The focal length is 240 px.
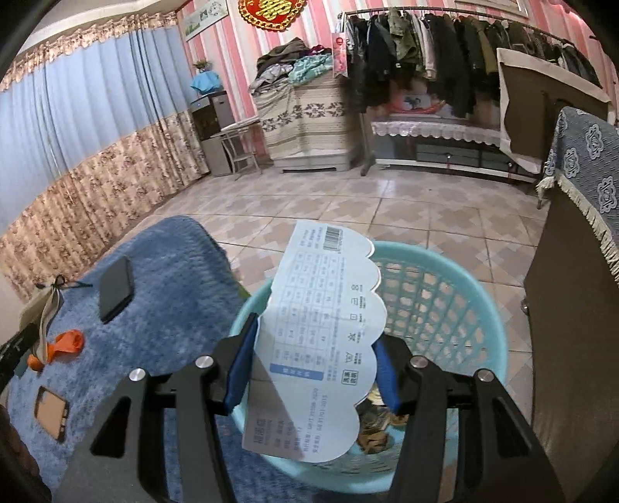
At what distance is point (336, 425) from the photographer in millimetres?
77

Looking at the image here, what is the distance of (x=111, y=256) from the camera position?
40.1cm

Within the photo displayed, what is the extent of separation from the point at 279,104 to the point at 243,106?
95.2cm

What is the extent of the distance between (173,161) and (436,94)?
2856 millimetres

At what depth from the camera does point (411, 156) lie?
5.348 feet

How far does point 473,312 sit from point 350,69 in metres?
1.74

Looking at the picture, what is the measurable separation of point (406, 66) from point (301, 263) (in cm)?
180.7

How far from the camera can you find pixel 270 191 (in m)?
1.86

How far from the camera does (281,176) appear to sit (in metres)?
2.11

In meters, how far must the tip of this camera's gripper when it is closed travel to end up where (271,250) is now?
1.09

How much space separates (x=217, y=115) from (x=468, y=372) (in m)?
2.92

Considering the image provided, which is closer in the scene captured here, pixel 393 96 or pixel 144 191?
pixel 393 96

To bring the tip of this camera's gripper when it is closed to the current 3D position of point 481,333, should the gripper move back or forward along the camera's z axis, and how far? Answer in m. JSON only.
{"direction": "forward", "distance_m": 0.043}

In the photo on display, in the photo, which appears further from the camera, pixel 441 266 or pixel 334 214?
pixel 334 214

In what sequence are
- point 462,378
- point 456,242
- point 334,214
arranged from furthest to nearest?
point 334,214 > point 456,242 > point 462,378

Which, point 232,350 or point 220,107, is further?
point 220,107

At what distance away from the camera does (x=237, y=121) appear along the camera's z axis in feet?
8.05

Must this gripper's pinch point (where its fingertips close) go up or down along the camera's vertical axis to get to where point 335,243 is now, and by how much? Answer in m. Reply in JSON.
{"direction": "up", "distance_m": 0.043}

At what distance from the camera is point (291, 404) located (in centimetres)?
8.2

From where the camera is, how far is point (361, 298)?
110 mm

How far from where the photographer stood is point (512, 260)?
0.79 m

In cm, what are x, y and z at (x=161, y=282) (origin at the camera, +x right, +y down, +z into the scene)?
(-22.0, 4.2, 29.9)

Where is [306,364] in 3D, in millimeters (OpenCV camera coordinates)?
(-2, 46, 91)

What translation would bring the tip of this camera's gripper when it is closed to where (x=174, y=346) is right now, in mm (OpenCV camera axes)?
(-150, 64, 85)

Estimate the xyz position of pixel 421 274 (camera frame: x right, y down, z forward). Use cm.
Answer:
(12.9, 2.5, 25.6)

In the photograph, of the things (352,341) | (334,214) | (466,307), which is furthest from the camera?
(334,214)

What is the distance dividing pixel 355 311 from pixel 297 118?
6.448ft
